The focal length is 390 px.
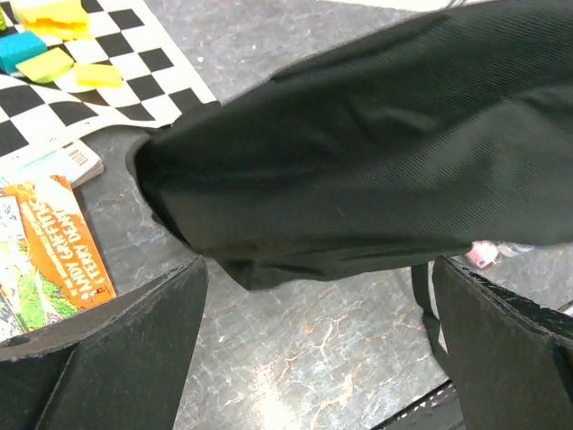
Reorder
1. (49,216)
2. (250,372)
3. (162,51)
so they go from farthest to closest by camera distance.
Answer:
1. (162,51)
2. (250,372)
3. (49,216)

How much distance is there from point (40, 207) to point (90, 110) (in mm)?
135

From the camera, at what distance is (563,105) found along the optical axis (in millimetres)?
141

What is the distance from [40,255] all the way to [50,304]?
4.6 centimetres

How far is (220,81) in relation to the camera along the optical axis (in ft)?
1.909

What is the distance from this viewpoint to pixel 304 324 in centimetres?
47.8

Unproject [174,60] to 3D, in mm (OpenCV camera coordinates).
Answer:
(-157, -218, 566)

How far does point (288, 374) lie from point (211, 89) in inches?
15.70

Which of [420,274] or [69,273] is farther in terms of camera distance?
[420,274]

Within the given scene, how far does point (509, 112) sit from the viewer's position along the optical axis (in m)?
0.145

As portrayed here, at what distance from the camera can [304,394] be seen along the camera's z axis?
17.53 inches

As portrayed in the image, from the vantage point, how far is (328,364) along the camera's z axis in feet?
1.537

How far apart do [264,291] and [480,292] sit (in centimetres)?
39.2

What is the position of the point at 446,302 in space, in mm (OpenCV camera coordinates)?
(54, 30, 127)

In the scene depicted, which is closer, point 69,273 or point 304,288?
point 69,273

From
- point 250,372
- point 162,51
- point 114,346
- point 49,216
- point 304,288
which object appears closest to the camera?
point 114,346

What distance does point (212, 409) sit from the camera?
0.409 meters

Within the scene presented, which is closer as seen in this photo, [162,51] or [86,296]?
[86,296]

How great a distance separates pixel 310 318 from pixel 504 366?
40.9 centimetres

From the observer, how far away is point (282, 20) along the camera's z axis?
27.01 inches

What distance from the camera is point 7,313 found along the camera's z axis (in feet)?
1.147

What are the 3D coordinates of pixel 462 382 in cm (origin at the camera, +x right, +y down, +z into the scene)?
(5.4, 5.1, 11.3)

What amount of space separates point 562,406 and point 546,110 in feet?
0.397
